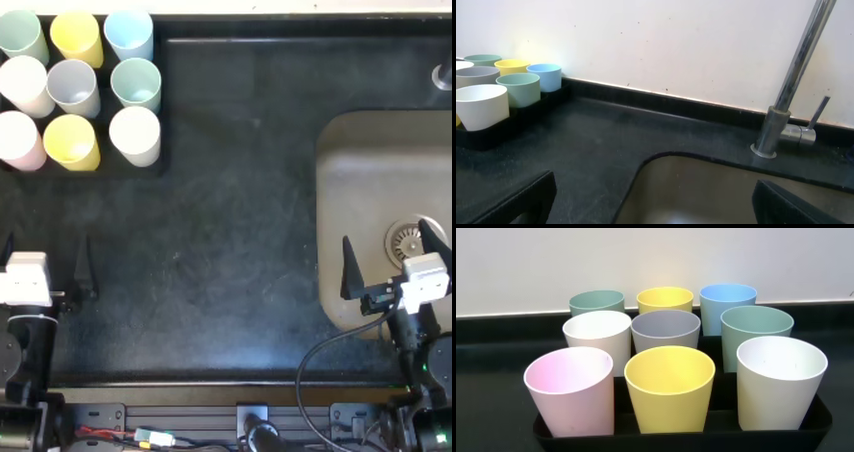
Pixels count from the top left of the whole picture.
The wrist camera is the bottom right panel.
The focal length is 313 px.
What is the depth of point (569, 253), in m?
0.445
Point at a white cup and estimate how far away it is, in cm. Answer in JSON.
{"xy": [780, 381], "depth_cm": 23.9}
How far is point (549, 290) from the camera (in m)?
0.475
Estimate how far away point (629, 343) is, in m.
0.348
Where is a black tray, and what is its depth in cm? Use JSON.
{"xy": [683, 446], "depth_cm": 26.5}
